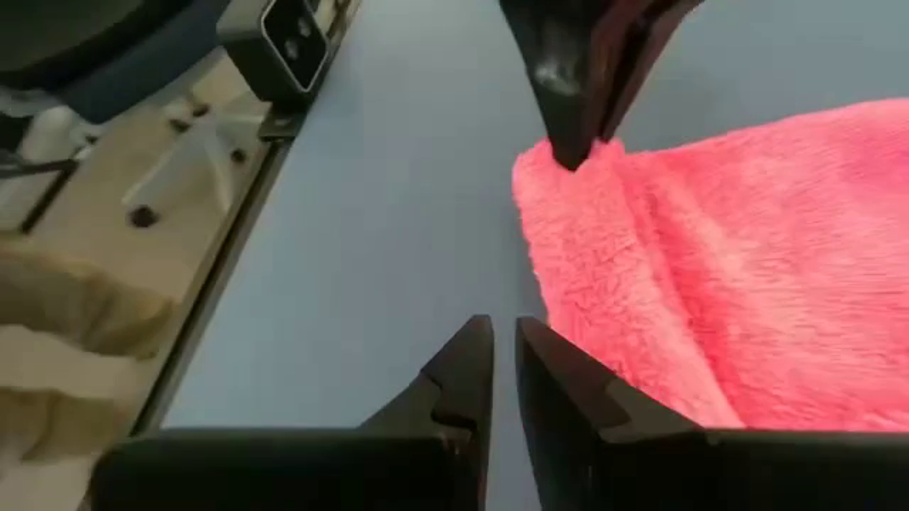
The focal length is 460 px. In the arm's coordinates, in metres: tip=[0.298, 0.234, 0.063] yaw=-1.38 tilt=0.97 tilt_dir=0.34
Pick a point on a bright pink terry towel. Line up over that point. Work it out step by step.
Bright pink terry towel: at (720, 243)
Going straight down, the gripper lands at: (522, 408)
Error right in the image ≈ 0.080 m
Error up in the image ≈ 0.056 m
Image right, in the arm's axes = (cos(yaw), sin(yaw)) = (cos(-1.38), sin(-1.38)) = (0.190, -0.982)
Image up, in the arm's axes = (-sin(yaw), cos(yaw)) = (0.982, 0.190)
Move = error right * image right + error up * image up = 0.080 * (0.190, -0.982) + 0.056 * (0.982, 0.190) = (0.070, -0.068) m
Goal = tip + move = (0.298, 0.234) + (0.070, -0.068) = (0.368, 0.166) m
Distance to move = sqrt(0.070^2 + (-0.068)^2) = 0.098 m
Lined up before moving (within 0.02 m)? 0.098 >= 0.02, so no
